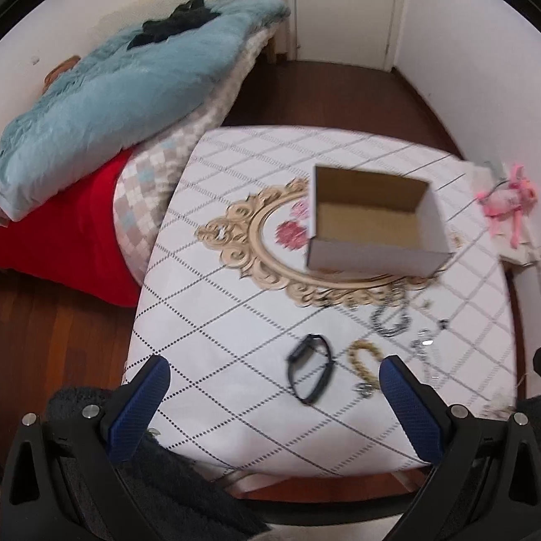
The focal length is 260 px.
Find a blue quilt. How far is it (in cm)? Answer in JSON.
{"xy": [120, 96], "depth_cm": 31.1}
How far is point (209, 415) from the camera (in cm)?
25.6
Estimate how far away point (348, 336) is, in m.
0.287
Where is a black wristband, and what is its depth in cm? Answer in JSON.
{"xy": [307, 344], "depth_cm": 27.9}
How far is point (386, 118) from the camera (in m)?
1.170
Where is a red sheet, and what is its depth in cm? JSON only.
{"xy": [64, 243], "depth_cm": 40.5}
